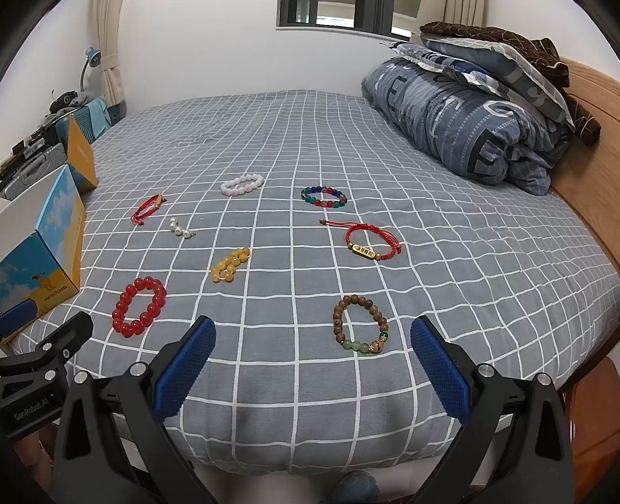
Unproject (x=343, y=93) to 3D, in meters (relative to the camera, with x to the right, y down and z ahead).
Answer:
(0.173, -0.836, 1.060)

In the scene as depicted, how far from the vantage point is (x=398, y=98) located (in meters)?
0.688

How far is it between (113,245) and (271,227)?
9.91 inches

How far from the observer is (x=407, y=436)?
138mm

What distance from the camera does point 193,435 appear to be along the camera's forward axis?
0.131 m

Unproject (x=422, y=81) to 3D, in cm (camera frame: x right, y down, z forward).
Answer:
(36.8, -56.7, 58.1)

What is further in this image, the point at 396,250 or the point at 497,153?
the point at 497,153

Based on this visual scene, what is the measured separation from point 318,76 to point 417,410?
132.9 centimetres

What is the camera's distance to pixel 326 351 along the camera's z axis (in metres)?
0.191

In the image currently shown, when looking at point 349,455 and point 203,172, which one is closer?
point 349,455

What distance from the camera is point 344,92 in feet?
3.463

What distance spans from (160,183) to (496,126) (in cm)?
74.0

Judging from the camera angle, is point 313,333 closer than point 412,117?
Yes

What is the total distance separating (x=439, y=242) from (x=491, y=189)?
0.335 metres

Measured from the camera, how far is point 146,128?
80.5 cm

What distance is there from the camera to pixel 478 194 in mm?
418

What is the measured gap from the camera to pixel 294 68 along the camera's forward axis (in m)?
0.957

